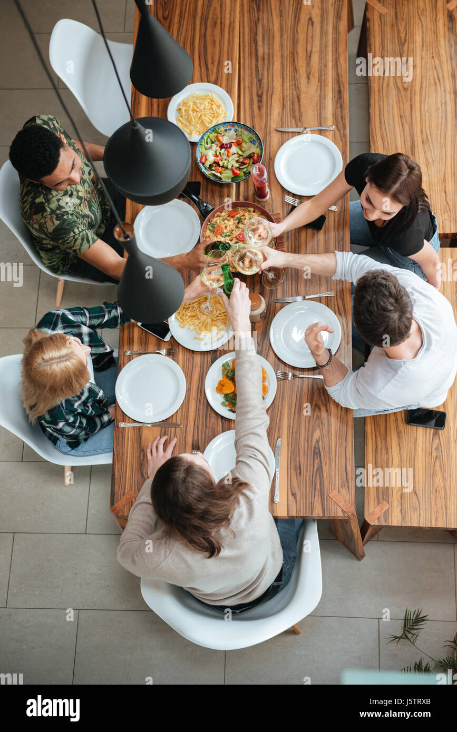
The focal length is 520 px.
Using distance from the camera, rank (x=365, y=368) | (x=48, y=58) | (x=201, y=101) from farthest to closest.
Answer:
(x=48, y=58)
(x=201, y=101)
(x=365, y=368)

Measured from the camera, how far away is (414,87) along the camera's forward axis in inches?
100

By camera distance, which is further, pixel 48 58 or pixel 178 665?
pixel 48 58

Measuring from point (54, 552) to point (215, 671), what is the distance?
1.03 metres

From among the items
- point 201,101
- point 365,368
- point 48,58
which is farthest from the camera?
point 48,58

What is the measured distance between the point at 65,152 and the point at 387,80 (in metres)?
1.60

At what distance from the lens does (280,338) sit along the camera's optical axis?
6.51ft

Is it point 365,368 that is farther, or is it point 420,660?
point 420,660

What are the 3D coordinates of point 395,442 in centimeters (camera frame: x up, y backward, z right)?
(-33, -222, 71)

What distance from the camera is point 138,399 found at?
6.50 ft

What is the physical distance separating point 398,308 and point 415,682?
187 centimetres

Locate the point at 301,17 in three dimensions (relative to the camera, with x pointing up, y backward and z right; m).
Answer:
(1.53, -2.28, 0.32)

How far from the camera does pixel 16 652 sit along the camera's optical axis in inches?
105

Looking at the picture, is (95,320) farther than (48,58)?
No

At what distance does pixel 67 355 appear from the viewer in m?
1.97

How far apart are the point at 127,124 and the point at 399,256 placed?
1.50 meters

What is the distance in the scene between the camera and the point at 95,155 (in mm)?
2658

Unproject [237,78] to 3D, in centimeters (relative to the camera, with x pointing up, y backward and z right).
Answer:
(127, -229, 4)

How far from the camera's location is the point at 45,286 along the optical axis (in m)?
3.11

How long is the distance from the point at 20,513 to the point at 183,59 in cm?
238

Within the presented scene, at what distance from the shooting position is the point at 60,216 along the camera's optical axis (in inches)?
84.9

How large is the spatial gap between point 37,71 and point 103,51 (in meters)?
1.16

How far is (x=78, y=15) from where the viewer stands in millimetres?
3432
